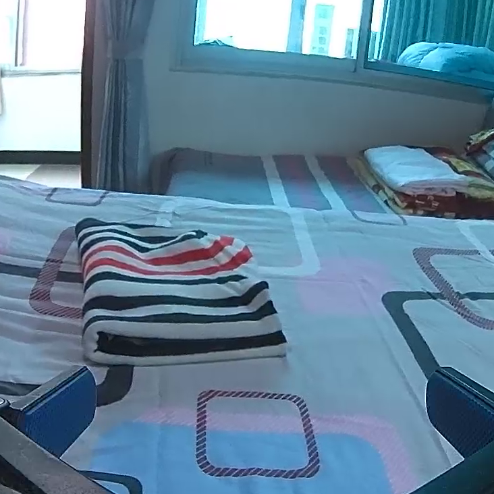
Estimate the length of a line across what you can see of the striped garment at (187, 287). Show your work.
True size: about 21.4 cm
Opposite edges: (83, 294), (266, 282)
Apparent size = sqrt((266 - 83)^2 + (294 - 282)^2) = 183 px
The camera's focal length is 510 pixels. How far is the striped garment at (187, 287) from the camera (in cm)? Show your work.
Distance = focal length * true size / apparent size = 510 * 21.4 / 183 = 59.6 cm
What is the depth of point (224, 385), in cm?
51.5
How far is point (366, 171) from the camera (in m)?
2.192
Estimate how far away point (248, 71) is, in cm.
223.1
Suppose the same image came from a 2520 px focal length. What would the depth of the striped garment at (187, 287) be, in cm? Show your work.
Distance = focal length * true size / apparent size = 2520 * 21.4 / 183 = 294.7 cm
